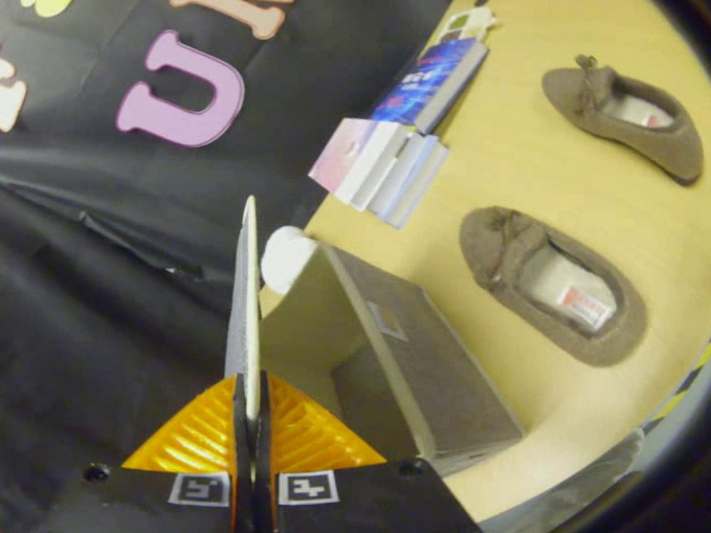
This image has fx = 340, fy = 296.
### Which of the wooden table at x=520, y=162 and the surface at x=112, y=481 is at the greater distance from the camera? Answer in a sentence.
I'd go with the wooden table at x=520, y=162.

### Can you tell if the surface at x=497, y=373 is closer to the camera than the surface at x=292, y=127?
Yes.

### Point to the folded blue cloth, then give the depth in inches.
I can't spot any folded blue cloth.

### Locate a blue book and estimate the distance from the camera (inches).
x=431, y=84, 20.3 inches

